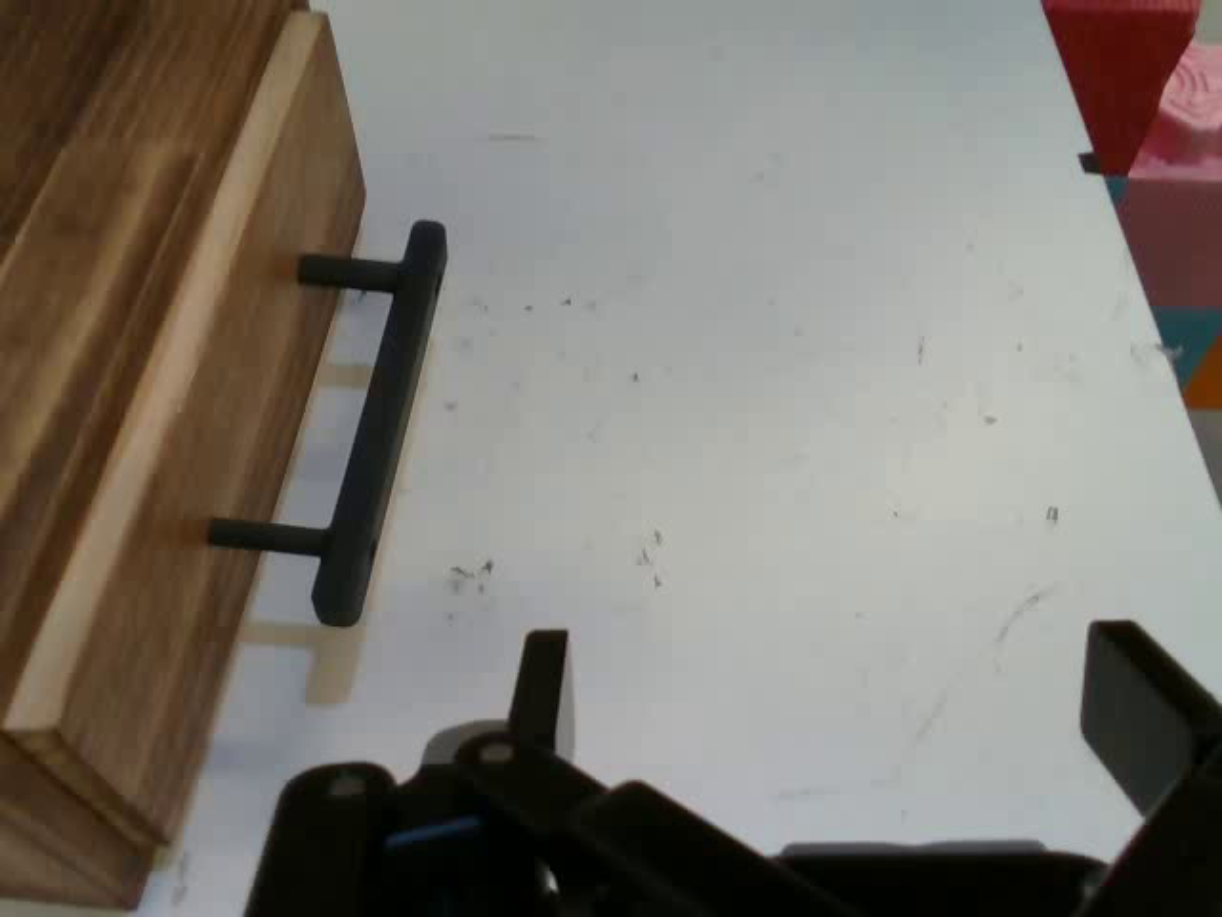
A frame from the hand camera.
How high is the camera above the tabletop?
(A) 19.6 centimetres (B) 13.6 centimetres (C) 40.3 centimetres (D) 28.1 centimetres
(C) 40.3 centimetres
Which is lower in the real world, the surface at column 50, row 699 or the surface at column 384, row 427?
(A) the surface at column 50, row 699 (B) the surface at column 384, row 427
(B) the surface at column 384, row 427
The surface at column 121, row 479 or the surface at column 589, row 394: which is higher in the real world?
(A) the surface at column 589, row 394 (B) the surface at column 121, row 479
(B) the surface at column 121, row 479
